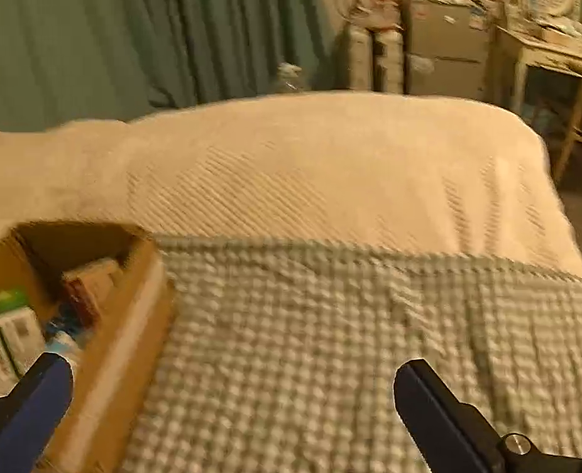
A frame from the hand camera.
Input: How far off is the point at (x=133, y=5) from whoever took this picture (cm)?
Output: 166.8 centimeters.
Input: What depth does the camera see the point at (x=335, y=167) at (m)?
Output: 0.593 meters.
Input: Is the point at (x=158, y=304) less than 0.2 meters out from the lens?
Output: No.
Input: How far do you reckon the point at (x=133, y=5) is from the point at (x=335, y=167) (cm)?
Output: 177.9 centimeters.
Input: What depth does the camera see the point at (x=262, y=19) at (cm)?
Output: 209.9 centimeters.
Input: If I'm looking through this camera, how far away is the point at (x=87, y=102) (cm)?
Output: 142.5 centimeters.
